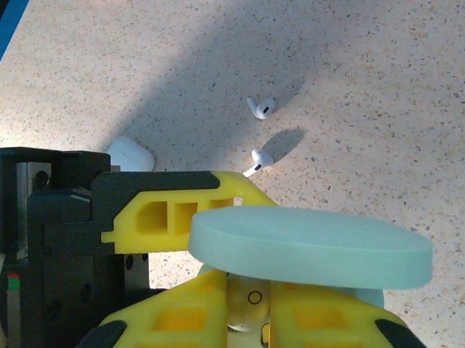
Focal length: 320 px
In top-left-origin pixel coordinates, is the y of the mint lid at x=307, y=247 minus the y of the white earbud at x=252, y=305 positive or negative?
Negative.

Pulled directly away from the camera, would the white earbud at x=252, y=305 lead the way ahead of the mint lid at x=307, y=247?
Yes.

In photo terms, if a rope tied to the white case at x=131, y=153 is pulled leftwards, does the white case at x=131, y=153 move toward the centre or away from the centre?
Away from the centre.

